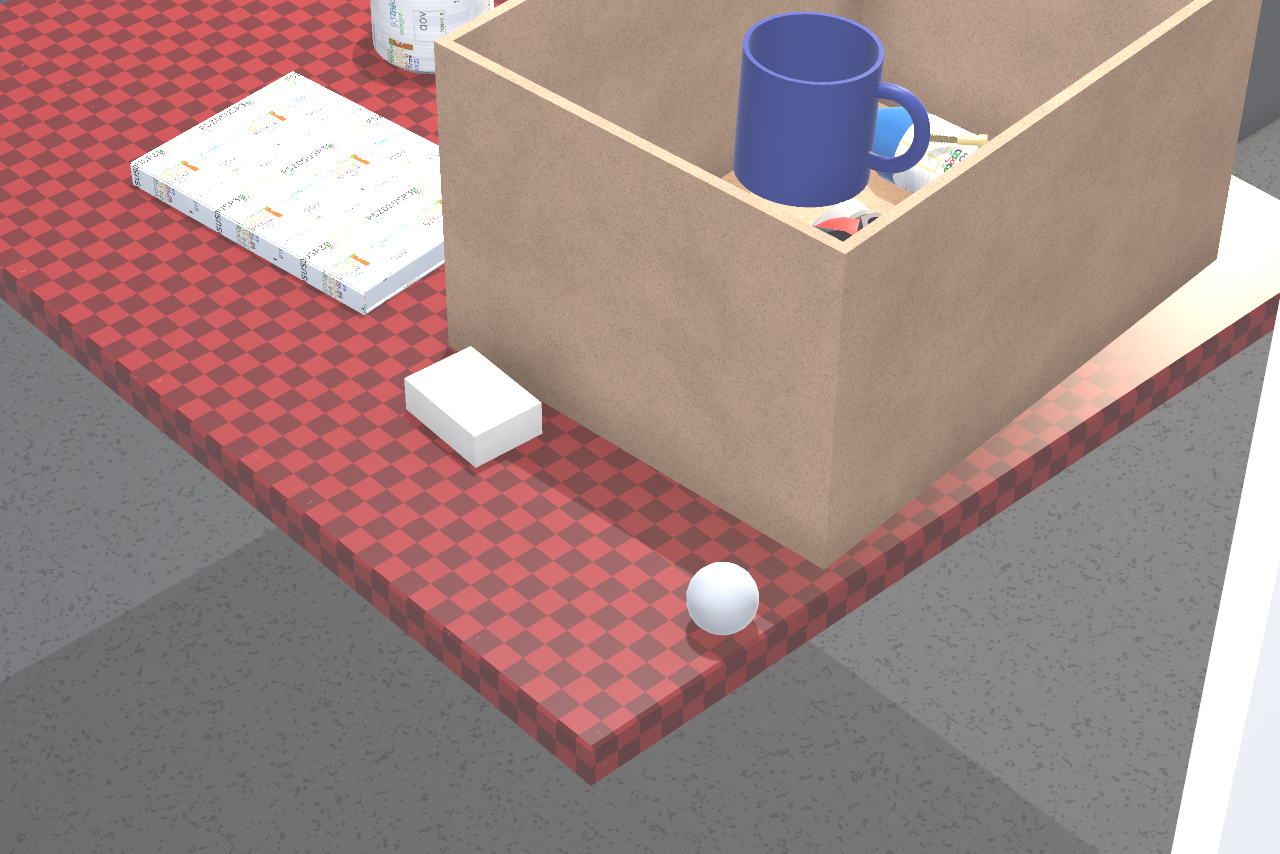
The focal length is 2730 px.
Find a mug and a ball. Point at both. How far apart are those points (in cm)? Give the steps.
Mug: at (815, 120), depth ~ 160.4 cm
Ball: at (722, 598), depth ~ 147.0 cm
Gap across the image ~ 27.8 cm
Depth gap = 160.4 - 147.0 = 13.4 cm
Straight-line distance = sqrt(gap across the image**2 + depth gap**2) = sqrt(27.8**2 + 13.4**2) = 30.9 cm
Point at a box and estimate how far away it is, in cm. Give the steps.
Position in the image: (473, 406)
Opposite edges: (428, 367), (519, 444)
Size in pixels = sqrt((519 - 428)**2 + (444 - 367)**2) = 119 px
Physical size ~ 7.5 cm
Depth = focal length * physical size / size in pixels = 2730 * 7.5 / 119 = 172.1 cm
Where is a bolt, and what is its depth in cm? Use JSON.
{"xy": [961, 139], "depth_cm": 176.0}
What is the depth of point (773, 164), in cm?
163.0
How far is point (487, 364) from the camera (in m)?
1.636
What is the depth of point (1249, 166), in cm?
311.0
